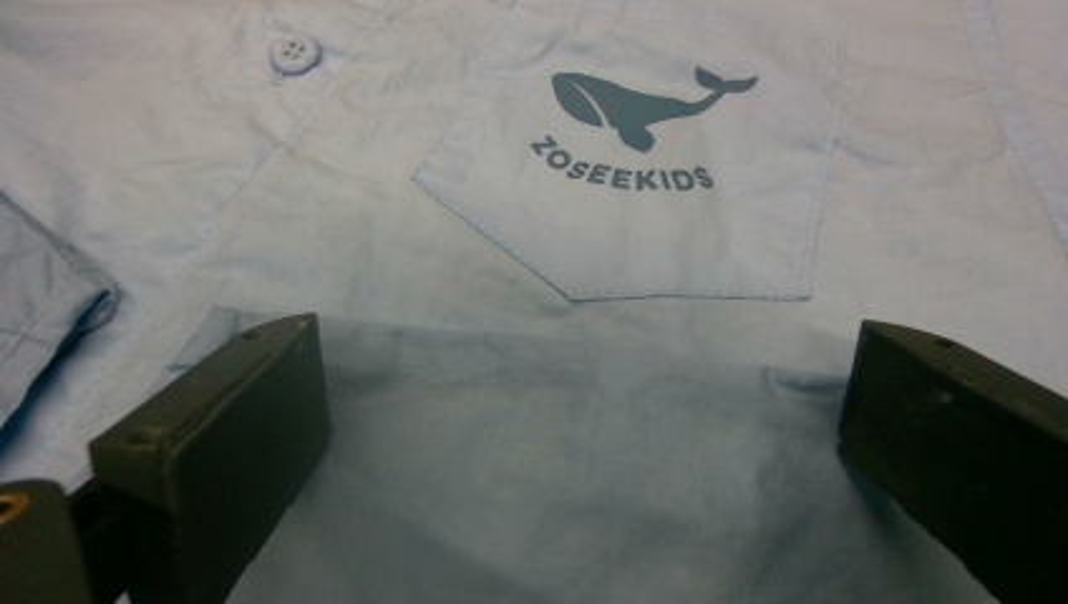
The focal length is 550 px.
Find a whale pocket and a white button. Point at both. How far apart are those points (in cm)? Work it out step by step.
Whale pocket: at (628, 157), depth ~ 12.4 cm
White button: at (295, 51), depth ~ 14.0 cm
Difference in the image plane ~ 8.8 cm
Depth difference = 14.0 - 12.4 = 1.6 cm
Distance = sqrt(difference in the image plane**2 + depth difference**2) = sqrt(8.8**2 + 1.6**2) = 8.9 cm
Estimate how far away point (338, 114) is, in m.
0.129
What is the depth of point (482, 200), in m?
0.118
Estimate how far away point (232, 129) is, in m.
0.127
